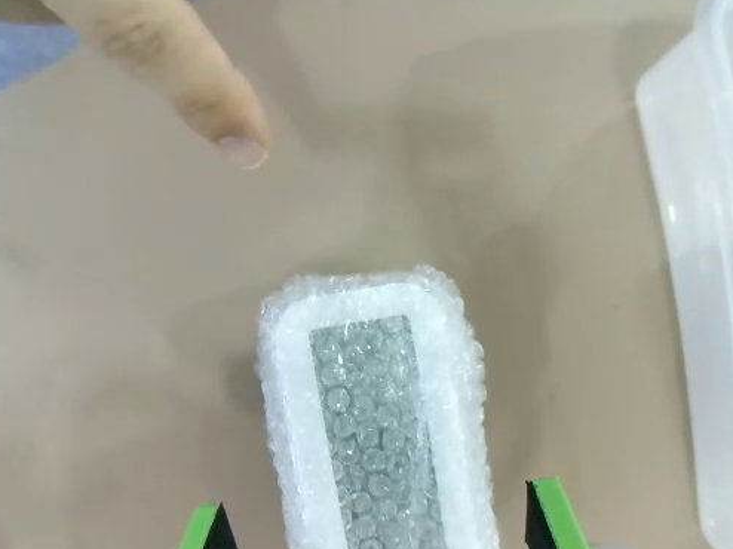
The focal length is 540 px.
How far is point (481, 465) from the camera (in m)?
0.215
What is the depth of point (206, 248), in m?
0.250
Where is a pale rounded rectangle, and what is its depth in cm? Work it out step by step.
Location: (310, 304)
Edge pixels: (273, 458), (480, 430)
Size in pixels = √((480 - 273)² + (458 - 430)²) = 209 px
Actual size ≈ 8.5 cm
Depth = focal length · actual size / size in pixels = 540 · 8.5 / 209 = 22.0 cm
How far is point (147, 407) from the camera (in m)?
0.262
